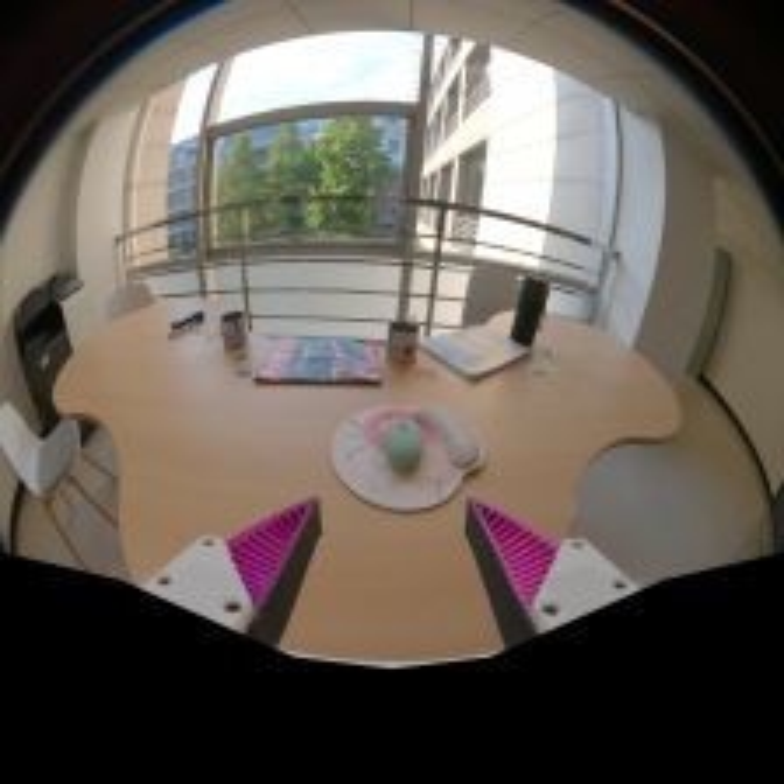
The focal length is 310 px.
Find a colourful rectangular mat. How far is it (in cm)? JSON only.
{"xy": [320, 358], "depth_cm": 70.7}
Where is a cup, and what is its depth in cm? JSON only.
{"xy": [236, 334], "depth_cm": 70.5}
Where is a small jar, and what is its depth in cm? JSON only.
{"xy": [404, 341], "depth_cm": 68.9}
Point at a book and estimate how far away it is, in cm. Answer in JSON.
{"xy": [474, 351], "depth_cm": 78.8}
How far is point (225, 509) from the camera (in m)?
0.37
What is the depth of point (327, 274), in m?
1.96
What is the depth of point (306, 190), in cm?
161.4
